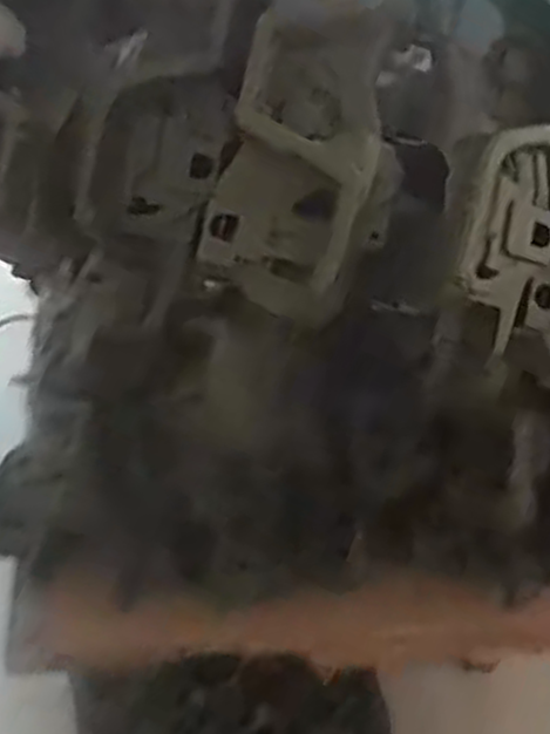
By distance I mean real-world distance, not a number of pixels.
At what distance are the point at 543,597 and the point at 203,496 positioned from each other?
240 millimetres

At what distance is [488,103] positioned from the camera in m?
0.351

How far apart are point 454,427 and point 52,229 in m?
0.280

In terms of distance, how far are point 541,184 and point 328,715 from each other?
96.3cm

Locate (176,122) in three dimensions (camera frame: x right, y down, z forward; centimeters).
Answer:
(-3.7, -9.5, 35.7)

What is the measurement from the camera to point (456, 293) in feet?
1.034

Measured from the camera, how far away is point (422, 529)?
0.603 m

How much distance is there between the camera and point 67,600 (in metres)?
0.682

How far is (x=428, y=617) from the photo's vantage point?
2.115 ft

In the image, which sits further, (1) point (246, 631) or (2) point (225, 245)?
(1) point (246, 631)

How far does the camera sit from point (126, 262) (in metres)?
0.552

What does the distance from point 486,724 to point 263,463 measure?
0.822 metres

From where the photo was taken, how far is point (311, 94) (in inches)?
13.32

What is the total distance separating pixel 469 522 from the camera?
59.3 centimetres

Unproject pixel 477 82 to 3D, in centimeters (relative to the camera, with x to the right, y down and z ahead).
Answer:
(7.9, -11.1, 34.7)

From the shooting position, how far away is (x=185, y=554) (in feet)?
2.006

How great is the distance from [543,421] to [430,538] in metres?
0.109

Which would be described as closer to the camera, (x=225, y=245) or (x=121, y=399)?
(x=225, y=245)

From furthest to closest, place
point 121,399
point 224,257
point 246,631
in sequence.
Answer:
point 246,631 → point 121,399 → point 224,257

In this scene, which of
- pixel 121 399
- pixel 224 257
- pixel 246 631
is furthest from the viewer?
pixel 246 631

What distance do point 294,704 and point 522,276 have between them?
95.0 cm

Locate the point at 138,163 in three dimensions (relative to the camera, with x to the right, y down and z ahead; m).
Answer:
(-0.052, -0.080, 0.364)
